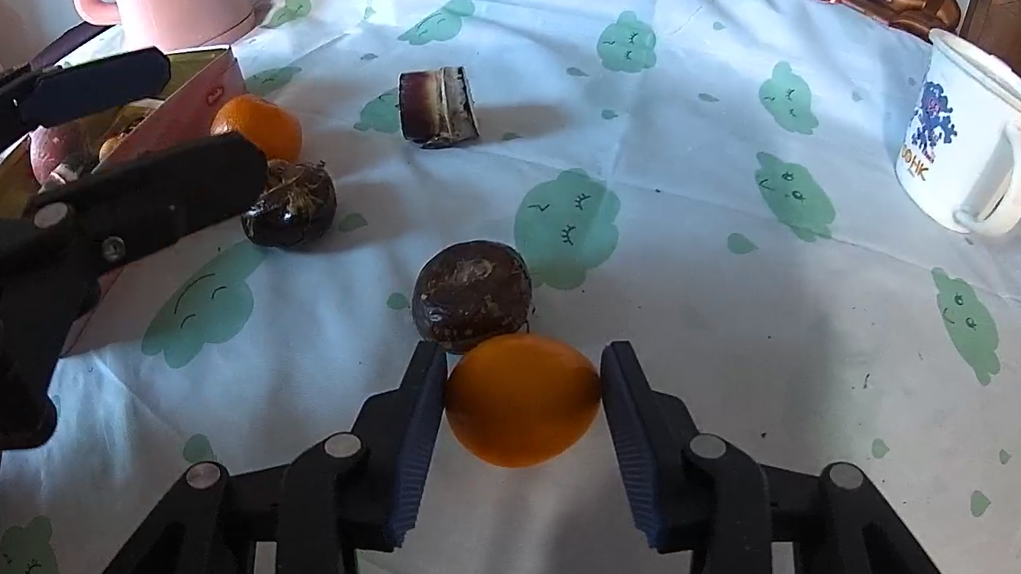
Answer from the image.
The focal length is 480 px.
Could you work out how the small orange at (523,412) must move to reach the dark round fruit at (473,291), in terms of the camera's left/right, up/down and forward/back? left by 15 mm, up by 23 mm and forward by 39 mm
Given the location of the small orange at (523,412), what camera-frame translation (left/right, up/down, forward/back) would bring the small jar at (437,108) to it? right by 40 mm, down by 99 mm and back by 114 mm
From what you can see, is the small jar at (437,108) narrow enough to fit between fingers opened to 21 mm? no
